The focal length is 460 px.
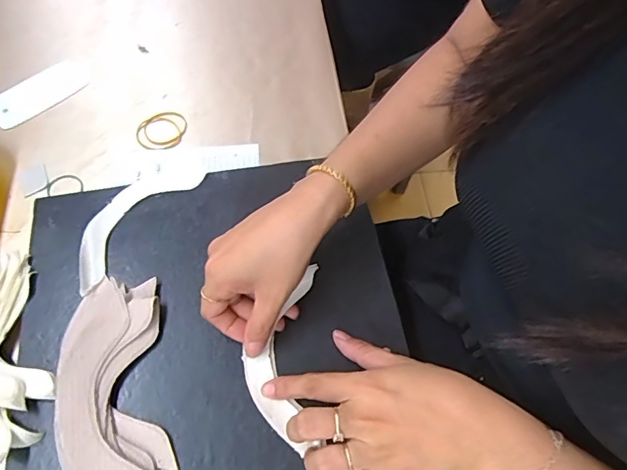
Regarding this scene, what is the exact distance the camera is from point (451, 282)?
16.44 inches

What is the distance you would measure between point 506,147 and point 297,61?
0.355 meters

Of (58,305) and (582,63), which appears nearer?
(582,63)

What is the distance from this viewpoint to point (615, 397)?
19.9 centimetres

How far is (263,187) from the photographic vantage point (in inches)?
17.17

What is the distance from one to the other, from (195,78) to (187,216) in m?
0.198

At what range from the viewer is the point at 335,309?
15.28 inches

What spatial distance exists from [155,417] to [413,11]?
2.311 ft

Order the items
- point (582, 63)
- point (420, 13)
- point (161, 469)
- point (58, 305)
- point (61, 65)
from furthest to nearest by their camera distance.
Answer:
point (420, 13), point (61, 65), point (58, 305), point (161, 469), point (582, 63)

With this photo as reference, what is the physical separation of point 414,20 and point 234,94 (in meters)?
0.398

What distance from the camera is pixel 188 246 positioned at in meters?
0.400

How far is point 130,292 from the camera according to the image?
0.368m

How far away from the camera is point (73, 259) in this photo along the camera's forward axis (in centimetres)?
39.0

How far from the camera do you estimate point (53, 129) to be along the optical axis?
1.578 ft

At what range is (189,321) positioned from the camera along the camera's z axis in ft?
1.208

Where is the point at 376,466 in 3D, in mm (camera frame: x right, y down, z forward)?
(40, 146, 292)

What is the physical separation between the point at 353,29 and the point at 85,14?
39.9cm

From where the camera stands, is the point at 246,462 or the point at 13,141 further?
the point at 13,141

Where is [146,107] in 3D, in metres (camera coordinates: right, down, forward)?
(-0.185, -0.140, 0.498)

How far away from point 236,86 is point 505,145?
0.356 metres

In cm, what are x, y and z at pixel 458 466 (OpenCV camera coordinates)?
(8.9, 14.3, 28.7)

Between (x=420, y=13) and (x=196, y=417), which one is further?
(x=420, y=13)

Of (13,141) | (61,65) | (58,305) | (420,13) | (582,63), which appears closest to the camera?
(582,63)
